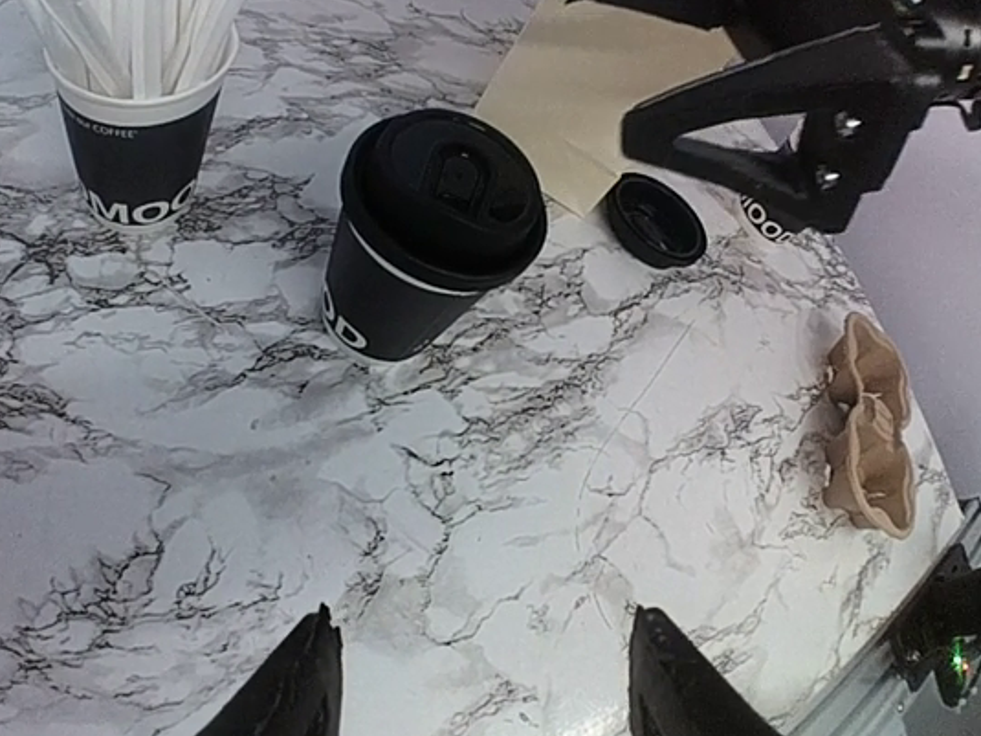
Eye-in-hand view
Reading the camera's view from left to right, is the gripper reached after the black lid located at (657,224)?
no
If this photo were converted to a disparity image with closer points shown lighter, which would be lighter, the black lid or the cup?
the cup
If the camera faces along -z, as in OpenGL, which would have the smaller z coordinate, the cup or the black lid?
the black lid
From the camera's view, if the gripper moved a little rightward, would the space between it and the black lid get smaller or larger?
smaller
